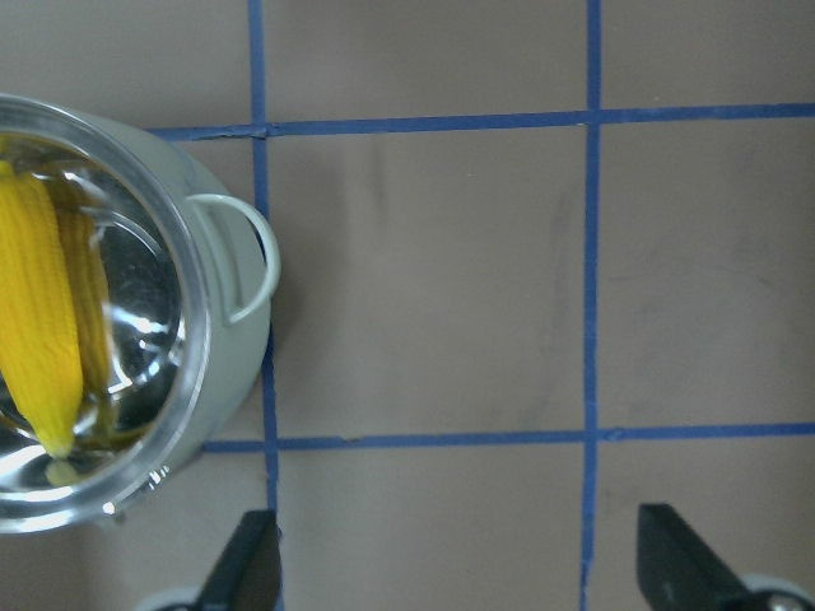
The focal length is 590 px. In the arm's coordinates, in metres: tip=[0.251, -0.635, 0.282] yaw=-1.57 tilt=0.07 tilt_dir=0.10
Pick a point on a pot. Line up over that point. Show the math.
Pot: pixel (191, 257)
Where the gripper would land: (432, 369)
Offset right in the picture ≈ -0.125 m
Offset up in the picture ≈ 0.080 m
Picture right, in the arm's axes = (cos(yaw), sin(yaw)) = (cos(-1.57), sin(-1.57)) = (0.001, -1.000)
Picture up, in the arm's axes = (-sin(yaw), cos(yaw)) = (1.000, 0.001)
Move = offset right · picture right + offset up · picture up = -0.125 · (0.001, -1.000) + 0.080 · (1.000, 0.001) = (0.080, 0.125) m
Target = tip + move = (0.251, -0.635) + (0.080, 0.125) = (0.331, -0.510) m
Length of the move = √(0.080² + 0.125²) = 0.148 m
Lined up already (within 0.02 m)? 0.148 ≥ 0.02, so no
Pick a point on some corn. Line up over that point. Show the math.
Corn: pixel (41, 363)
Where the gripper would land: (432, 369)
Offset right in the picture ≈ -0.240 m
Offset up in the picture ≈ 0.021 m
Picture right, in the arm's axes = (cos(yaw), sin(yaw)) = (cos(-1.57), sin(-1.57)) = (0.001, -1.000)
Picture up, in the arm's axes = (-sin(yaw), cos(yaw)) = (1.000, 0.001)
Move = offset right · picture right + offset up · picture up = -0.240 · (0.001, -1.000) + 0.021 · (1.000, 0.001) = (0.021, 0.240) m
Target = tip + move = (0.251, -0.635) + (0.021, 0.240) = (0.272, -0.395) m
Length of the move = √(0.021² + 0.240²) = 0.241 m
Lined up already (within 0.02 m)? 0.241 ≥ 0.02, so no
